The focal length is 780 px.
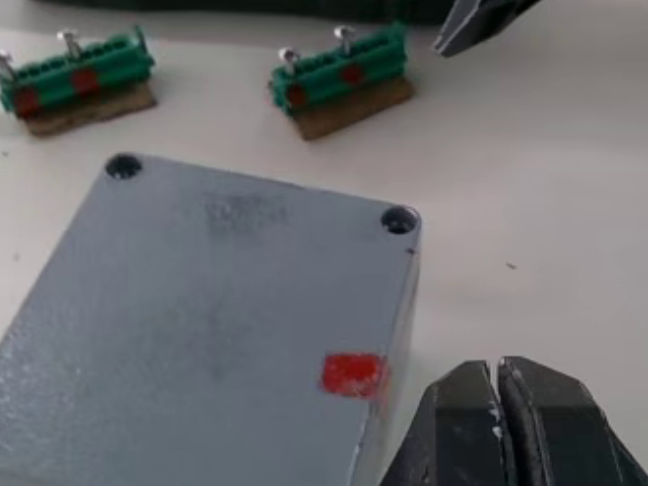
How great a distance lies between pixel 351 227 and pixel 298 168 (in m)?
0.091

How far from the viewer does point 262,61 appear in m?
0.280

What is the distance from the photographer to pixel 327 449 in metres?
0.132

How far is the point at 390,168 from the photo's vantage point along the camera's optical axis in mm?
252

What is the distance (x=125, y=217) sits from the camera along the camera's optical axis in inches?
6.51

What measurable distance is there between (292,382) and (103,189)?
2.42 inches

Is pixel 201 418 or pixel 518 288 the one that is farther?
pixel 518 288

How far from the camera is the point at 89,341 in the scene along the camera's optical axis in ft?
0.481

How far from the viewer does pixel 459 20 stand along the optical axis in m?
0.223

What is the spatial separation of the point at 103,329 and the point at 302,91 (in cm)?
12.9

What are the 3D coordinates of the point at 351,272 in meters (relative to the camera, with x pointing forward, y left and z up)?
(0.157, -0.006, -0.006)

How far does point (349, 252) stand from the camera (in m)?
0.160

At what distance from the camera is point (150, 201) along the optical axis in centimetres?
16.8

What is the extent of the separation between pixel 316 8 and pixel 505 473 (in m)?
0.236

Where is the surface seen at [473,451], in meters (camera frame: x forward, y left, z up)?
(0.069, -0.014, -0.019)

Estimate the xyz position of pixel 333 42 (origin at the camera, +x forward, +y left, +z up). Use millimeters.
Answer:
(285, -4, 71)

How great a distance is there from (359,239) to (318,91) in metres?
0.107

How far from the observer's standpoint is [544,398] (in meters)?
0.077

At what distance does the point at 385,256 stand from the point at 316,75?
11.1 centimetres

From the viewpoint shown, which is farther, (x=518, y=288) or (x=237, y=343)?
(x=518, y=288)

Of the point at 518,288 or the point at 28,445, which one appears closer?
the point at 28,445
